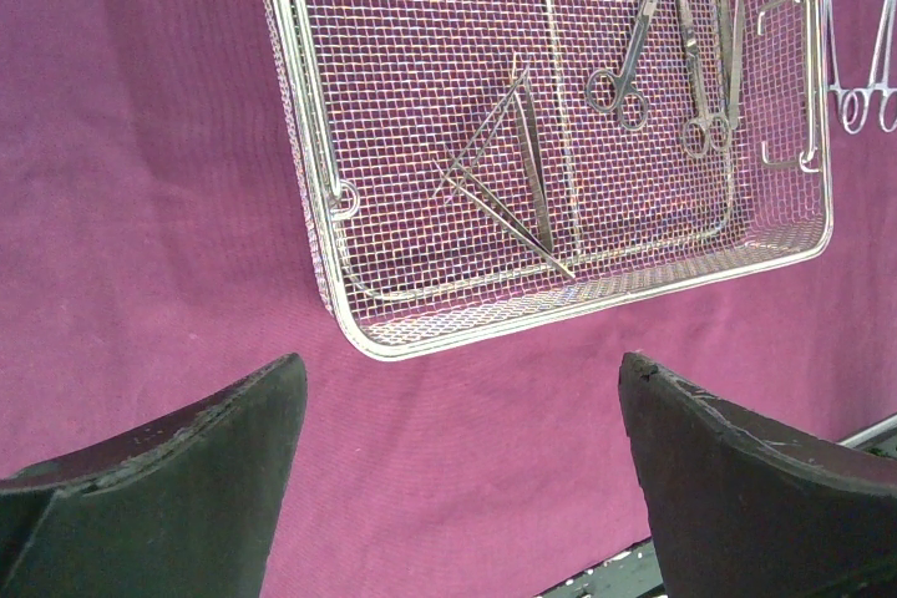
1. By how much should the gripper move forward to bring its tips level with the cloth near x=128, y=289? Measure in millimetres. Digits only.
82
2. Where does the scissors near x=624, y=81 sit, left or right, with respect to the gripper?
right
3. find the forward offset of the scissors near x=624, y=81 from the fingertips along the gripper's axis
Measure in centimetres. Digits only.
26.2
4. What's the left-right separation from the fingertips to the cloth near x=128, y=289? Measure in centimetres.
left by 15.7
